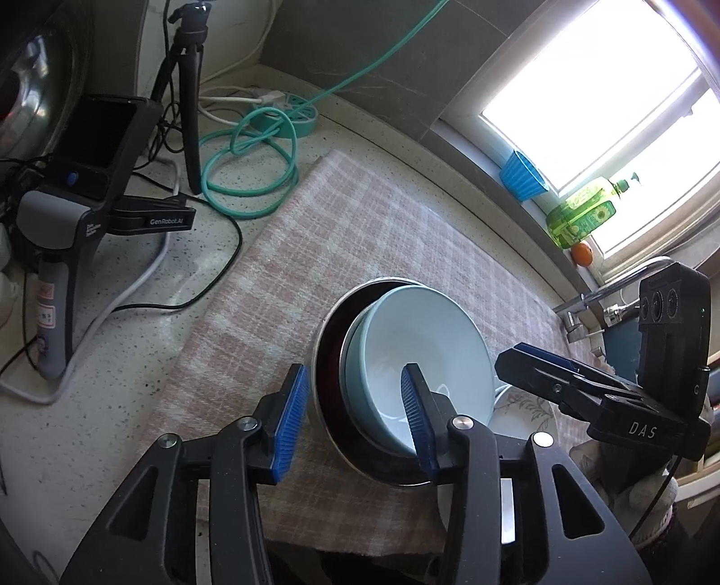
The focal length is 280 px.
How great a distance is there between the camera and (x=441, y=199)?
0.484 metres

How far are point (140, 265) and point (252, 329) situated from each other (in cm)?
13.5

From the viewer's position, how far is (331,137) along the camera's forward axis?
0.417m

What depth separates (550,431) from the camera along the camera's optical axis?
25.3 cm

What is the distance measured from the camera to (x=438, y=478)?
0.064m

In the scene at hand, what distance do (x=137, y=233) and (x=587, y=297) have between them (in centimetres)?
69.3

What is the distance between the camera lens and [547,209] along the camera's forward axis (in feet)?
1.834

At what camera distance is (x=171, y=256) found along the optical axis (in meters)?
0.222

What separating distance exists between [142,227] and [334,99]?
415 millimetres

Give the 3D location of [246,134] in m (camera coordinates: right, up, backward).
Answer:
(-0.157, 0.239, -0.327)

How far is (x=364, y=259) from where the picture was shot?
286mm

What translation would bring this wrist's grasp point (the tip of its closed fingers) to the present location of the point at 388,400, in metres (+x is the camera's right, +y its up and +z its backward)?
(0.020, -0.025, -0.025)

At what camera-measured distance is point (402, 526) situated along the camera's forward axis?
0.611 feet

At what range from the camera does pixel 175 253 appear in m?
0.225

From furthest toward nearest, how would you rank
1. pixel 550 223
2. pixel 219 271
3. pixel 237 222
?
1. pixel 550 223
2. pixel 237 222
3. pixel 219 271

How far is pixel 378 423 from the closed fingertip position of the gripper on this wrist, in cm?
3.3

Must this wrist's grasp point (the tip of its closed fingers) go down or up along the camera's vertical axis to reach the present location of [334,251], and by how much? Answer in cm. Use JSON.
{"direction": "up", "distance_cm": 8.1}

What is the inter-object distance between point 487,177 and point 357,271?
38.2 centimetres

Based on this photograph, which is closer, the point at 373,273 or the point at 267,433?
the point at 267,433

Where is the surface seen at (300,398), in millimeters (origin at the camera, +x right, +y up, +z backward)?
(-22, -40, -105)

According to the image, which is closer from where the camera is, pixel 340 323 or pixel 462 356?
pixel 340 323

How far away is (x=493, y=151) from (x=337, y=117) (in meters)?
0.354

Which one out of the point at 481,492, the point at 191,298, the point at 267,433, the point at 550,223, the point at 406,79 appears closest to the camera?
the point at 481,492

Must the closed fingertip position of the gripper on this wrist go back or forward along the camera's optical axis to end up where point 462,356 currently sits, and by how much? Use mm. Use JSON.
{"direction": "forward", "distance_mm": 55}

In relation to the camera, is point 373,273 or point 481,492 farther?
point 373,273

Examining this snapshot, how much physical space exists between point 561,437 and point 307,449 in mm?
451

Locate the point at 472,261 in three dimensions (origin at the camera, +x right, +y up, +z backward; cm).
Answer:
(17.5, 5.6, -38.5)
